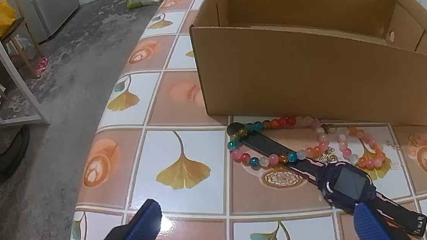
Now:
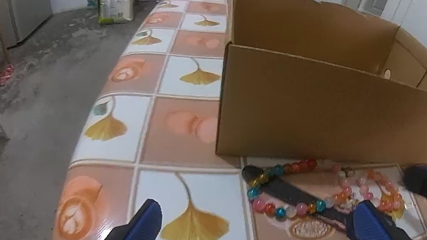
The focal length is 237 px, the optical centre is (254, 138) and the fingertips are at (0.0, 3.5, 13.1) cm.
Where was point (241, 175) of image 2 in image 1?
[226, 131]
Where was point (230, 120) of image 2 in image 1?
[209, 85]
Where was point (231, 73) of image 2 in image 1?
[200, 50]
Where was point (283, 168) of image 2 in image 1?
[263, 124]
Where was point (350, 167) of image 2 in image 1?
[332, 124]
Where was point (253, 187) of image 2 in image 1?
[233, 140]
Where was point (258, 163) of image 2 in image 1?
[243, 120]
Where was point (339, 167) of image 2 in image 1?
[320, 124]
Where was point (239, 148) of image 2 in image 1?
[226, 109]
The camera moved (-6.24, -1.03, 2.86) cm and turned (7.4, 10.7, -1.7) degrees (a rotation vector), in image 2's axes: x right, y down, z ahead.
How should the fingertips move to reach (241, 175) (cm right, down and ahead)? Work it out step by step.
In image 1: (226, 131)
Lens distortion: small
Corrected for the turn = (226, 131) rotated by (-7.4, -10.7, 1.7) degrees = (179, 161)
Parallax in x = 179 − 241 = -62 px
Pixels from centre = 179 − 254 = -75 px
Depth = (focal length × move right − pixels from centre × move ahead) / parallax = (237 × (-6.24) − (-75) × 2.86) / (-62) = (-1478.88 − (-214.5)) / (-62) = -1264.38 / (-62) = 20.4 cm
Right of the camera = (x − centre x) × depth / focal length = (241 − 254) × 20.4 / 237 = -1.1 cm
Down from the camera = (y − centre y) × depth / focal length = (175 − 138) × 20.4 / 237 = 3.2 cm
From the fingertips = (right, down, depth) − fingertips = (-1.1, 3.2, 20.4) − (0.0, 3.5, 13.1) = (-1.1, -0.3, 7.3) cm
Is that point where the fingertips would close? no
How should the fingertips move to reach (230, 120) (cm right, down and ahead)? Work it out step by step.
In image 1: (209, 85)
Lens distortion: small
Corrected for the turn = (209, 85) rotated by (-7.4, -10.7, 1.7) degrees = (164, 112)
Parallax in x = 164 − 230 = -66 px
Pixels from centre = 164 − 254 = -90 px
Depth = (focal length × move right − pixels from centre × move ahead) / parallax = (237 × (-6.24) − (-90) × 2.86) / (-66) = (-1478.88 − (-257.4)) / (-66) = -1221.48 / (-66) = 18.5 cm
Right of the camera = (x − centre x) × depth / focal length = (230 − 254) × 18.5 / 237 = -1.9 cm
Down from the camera = (y − centre y) × depth / focal length = (120 − 138) × 18.5 / 237 = -1.4 cm
From the fingertips = (right, down, depth) − fingertips = (-1.9, -1.4, 18.5) − (0.0, 3.5, 13.1) = (-1.9, -4.9, 5.4) cm
Is that point where the fingertips would close? no
